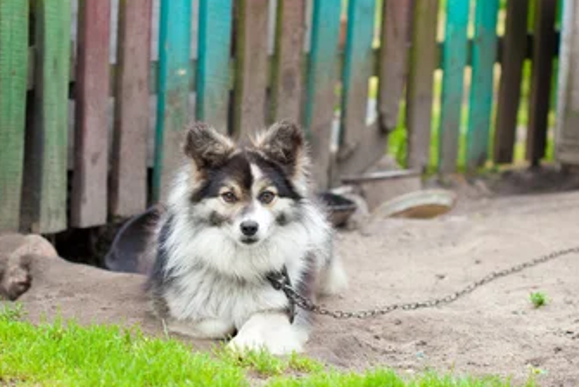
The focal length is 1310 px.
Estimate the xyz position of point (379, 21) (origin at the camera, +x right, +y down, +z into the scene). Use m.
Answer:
(0.59, -1.13, 8.59)

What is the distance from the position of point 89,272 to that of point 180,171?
81 cm

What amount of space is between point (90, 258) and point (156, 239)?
1430mm

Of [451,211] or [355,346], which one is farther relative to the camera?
[451,211]

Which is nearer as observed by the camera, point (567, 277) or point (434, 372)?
point (434, 372)

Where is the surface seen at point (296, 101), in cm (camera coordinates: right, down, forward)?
(4, -56, 789)

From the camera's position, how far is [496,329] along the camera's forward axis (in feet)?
18.9

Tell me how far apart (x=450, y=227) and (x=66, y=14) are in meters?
2.64

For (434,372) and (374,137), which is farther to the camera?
(374,137)

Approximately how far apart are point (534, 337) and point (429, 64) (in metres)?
3.40

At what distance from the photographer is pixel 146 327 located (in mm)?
5636

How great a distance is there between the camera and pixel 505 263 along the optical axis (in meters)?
6.95

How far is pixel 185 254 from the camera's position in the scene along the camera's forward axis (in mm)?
5738

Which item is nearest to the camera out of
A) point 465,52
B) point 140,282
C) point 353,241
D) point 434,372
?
point 434,372

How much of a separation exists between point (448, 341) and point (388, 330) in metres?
0.30

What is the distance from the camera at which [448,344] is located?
18.3 ft

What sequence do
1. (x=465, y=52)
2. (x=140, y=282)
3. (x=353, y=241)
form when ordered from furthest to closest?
(x=465, y=52) → (x=353, y=241) → (x=140, y=282)

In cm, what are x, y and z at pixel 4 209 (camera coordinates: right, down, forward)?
(-143, 8, 654)

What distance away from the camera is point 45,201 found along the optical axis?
6714mm

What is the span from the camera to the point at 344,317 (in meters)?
5.93

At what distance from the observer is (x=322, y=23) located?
26.4 feet

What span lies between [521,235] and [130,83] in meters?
2.38

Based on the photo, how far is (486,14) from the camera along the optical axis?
355 inches
